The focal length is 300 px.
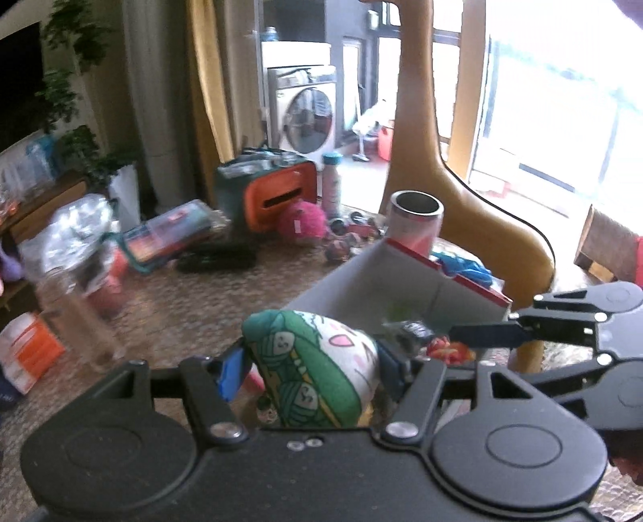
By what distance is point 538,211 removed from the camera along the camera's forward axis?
6.190 ft

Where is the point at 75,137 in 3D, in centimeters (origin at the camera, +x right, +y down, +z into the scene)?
(-129.0, -73.6, 109.0)

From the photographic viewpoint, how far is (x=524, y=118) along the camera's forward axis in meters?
1.730

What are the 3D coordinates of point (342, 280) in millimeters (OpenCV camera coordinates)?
(34, 8, 390)

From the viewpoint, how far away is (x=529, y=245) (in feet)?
2.366

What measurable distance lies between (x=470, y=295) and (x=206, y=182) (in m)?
1.476

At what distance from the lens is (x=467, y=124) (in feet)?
2.786

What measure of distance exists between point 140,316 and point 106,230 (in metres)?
0.161

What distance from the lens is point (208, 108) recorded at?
1233 millimetres

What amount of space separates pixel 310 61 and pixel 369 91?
92.6 cm

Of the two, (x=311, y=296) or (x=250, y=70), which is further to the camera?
(x=250, y=70)

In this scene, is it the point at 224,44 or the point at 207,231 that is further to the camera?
the point at 224,44

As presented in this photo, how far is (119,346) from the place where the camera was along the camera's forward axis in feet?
1.309

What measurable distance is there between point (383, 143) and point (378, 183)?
0.540 meters

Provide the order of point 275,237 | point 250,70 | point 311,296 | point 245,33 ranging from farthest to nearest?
point 250,70
point 245,33
point 275,237
point 311,296

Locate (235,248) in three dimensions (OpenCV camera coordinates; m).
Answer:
(-0.149, -0.048, 0.540)

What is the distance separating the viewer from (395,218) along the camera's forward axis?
45.1cm

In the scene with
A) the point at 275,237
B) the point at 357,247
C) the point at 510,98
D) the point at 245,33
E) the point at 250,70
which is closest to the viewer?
the point at 357,247

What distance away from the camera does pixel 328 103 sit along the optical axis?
193.8 cm

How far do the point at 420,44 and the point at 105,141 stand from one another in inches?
63.77

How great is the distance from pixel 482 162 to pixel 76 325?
2.462 m

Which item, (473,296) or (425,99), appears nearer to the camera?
(473,296)

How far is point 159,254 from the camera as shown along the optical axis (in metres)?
0.543
